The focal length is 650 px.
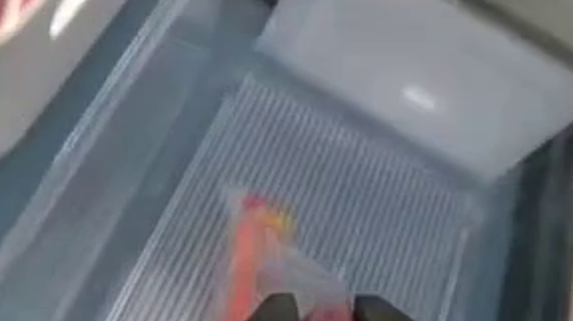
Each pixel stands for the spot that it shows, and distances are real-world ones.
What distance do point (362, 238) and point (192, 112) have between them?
0.271 ft

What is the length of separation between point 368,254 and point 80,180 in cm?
11.1

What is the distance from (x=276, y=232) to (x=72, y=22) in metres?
0.094

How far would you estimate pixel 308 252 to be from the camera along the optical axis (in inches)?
9.66

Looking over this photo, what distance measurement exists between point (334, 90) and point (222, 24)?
5.7cm

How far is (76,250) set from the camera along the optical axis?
8.54 inches

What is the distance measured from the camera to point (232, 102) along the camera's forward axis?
264 mm

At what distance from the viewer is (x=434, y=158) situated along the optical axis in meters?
0.277

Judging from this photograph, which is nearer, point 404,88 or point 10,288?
point 10,288

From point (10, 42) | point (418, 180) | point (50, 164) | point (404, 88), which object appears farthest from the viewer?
point (418, 180)

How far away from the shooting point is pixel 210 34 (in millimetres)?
277

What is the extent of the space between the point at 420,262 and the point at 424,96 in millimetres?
65

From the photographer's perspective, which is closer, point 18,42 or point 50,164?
point 18,42

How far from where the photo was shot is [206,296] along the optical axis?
0.729 ft

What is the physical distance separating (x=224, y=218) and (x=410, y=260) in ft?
0.248

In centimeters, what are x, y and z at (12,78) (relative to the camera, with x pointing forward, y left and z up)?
(18.0, 7.6, 2.3)

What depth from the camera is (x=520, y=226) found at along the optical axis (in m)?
0.275

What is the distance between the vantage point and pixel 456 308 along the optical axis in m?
0.252

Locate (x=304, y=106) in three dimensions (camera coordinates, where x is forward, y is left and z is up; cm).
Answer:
(27.2, -0.7, 2.2)

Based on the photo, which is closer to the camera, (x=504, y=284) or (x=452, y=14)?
(x=452, y=14)

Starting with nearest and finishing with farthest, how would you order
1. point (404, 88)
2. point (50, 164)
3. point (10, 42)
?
point (10, 42), point (50, 164), point (404, 88)

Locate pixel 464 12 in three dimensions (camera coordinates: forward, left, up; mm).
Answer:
(220, -59, 49)

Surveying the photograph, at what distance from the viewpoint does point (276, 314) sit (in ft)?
0.308
